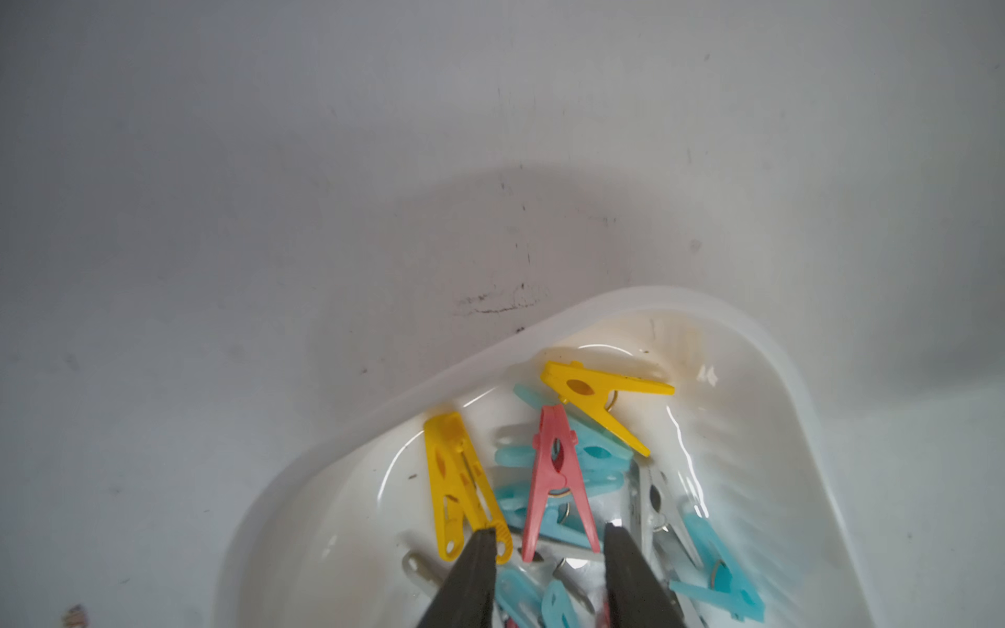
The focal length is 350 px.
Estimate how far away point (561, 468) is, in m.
0.14
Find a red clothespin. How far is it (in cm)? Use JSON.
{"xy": [556, 476], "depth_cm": 14.1}
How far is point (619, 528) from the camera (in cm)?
8.7
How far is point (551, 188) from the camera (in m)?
0.15
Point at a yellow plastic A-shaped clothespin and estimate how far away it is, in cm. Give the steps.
Pixel: (458, 478)
Endpoints: (431, 494), (490, 486)
Size in the image = sqrt((490 - 431)^2 + (494 - 486)^2) = 60 px
Physical size: about 2.4 cm
Depth = focal length * physical size / size in the image = 350 * 2.4 / 60 = 14.0 cm
